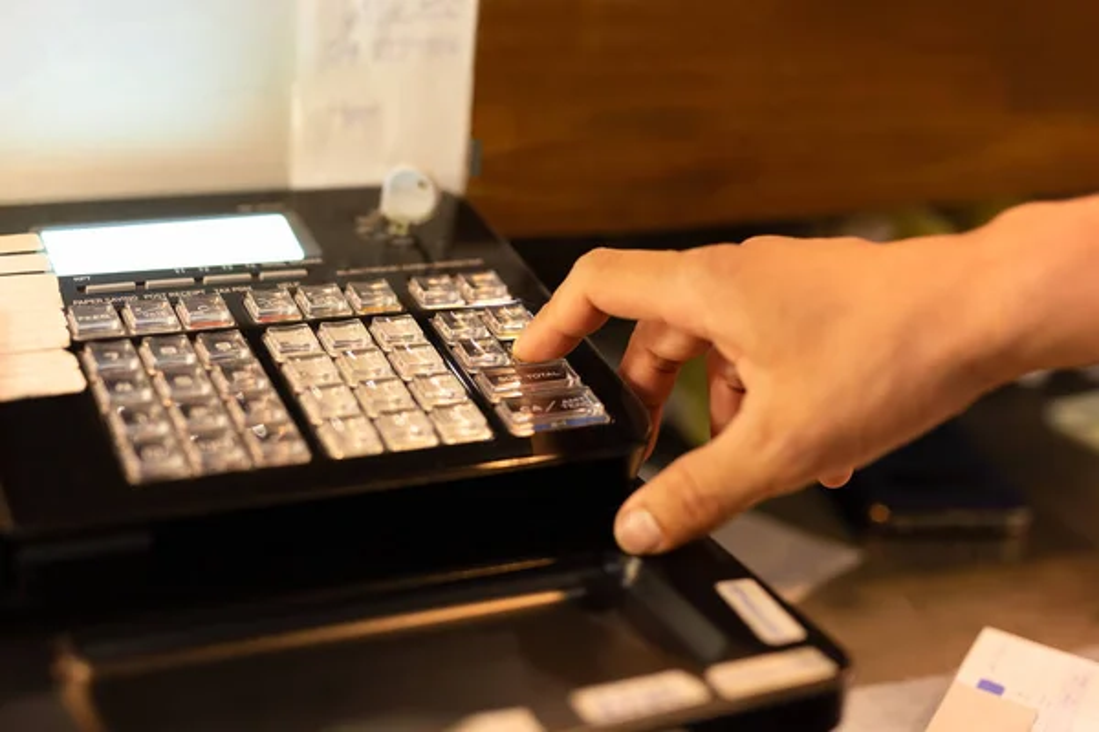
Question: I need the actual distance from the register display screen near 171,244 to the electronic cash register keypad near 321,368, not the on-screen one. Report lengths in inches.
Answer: 5.4

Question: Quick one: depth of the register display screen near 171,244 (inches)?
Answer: 34.3

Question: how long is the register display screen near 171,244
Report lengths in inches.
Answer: 4.3

